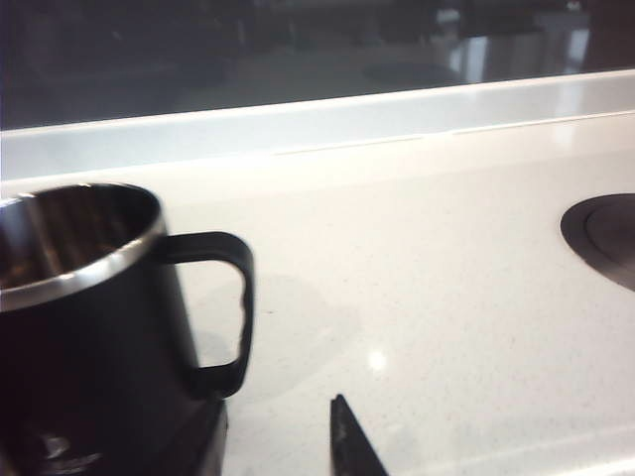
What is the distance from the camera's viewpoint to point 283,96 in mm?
545

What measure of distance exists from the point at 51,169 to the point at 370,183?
361mm

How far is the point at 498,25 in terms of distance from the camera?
0.553m

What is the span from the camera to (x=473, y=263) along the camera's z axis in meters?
0.325

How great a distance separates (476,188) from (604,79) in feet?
1.032

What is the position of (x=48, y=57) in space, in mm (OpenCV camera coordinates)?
(-292, -191, 480)

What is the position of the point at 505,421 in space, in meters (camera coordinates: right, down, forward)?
(0.084, 0.086, 0.210)

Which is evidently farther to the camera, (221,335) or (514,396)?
(221,335)

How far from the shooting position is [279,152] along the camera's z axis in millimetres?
553

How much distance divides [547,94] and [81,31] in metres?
0.555

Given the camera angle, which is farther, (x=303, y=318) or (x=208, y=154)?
(x=208, y=154)

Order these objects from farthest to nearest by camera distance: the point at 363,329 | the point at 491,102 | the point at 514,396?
the point at 491,102
the point at 363,329
the point at 514,396

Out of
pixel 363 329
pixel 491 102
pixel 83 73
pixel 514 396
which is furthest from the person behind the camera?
pixel 491 102

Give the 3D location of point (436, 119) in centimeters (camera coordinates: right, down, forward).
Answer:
(14.3, -14.8, 57.3)

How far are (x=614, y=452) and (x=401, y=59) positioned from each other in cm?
47.3

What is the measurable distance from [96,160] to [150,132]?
0.069 metres

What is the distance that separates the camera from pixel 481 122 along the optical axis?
0.587m

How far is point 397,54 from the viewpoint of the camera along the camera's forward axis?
547 mm

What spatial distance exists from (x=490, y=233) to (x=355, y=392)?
0.638 ft

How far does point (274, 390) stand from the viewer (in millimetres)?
231

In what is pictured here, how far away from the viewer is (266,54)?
519 mm

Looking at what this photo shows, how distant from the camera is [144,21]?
0.482 m

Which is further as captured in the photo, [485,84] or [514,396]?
[485,84]
